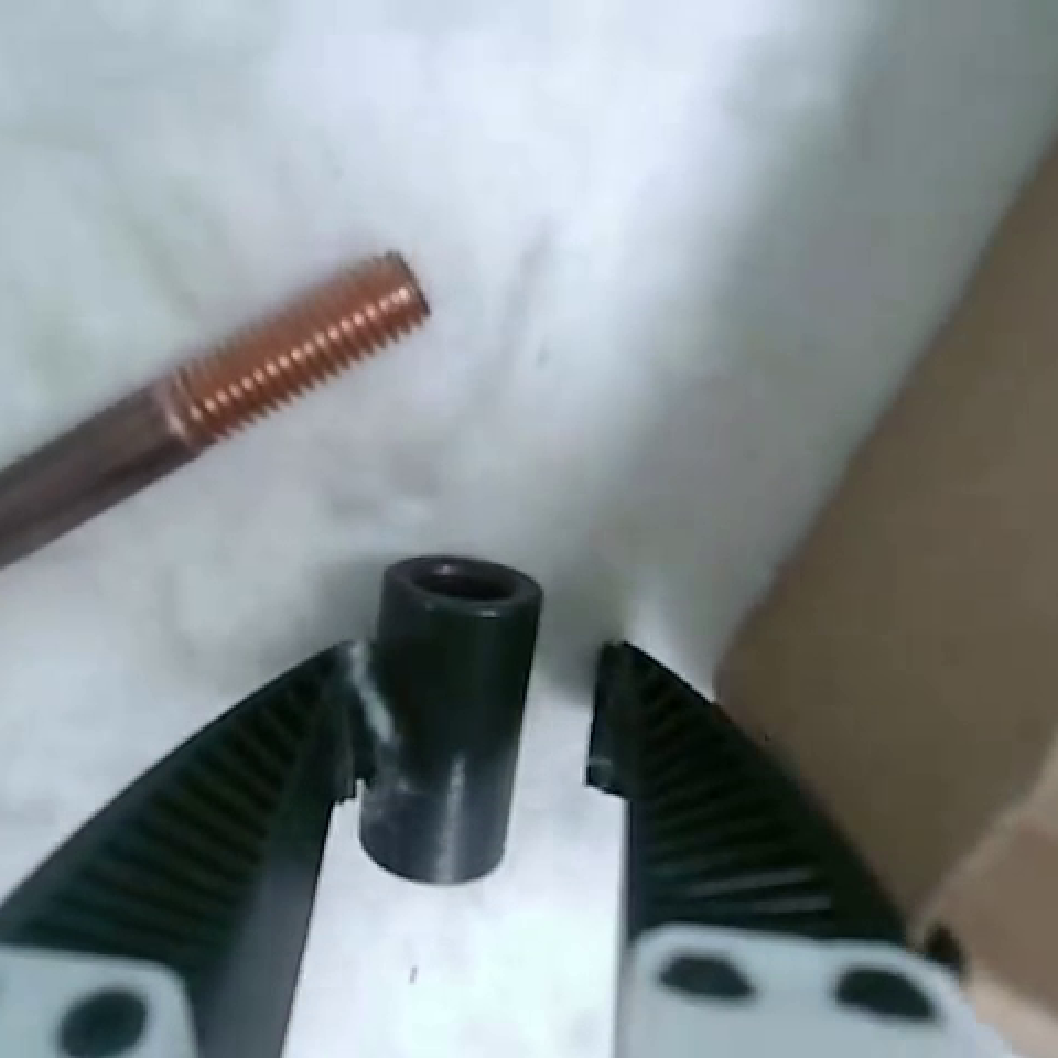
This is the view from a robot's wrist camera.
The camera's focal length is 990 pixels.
the black sleeve located at <455, 715> distance from viewpoint: 120 millimeters.
true length of the black sleeve located at <455, 715>: 41 millimeters.
the black sleeve located at <455, 715> width: 17 millimeters.
